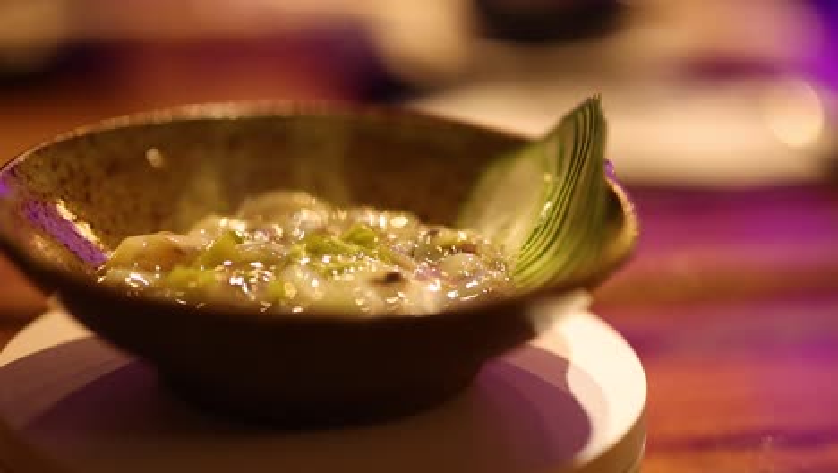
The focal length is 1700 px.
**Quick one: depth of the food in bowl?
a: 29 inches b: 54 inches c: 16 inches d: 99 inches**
c

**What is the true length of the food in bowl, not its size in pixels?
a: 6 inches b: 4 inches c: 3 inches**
b

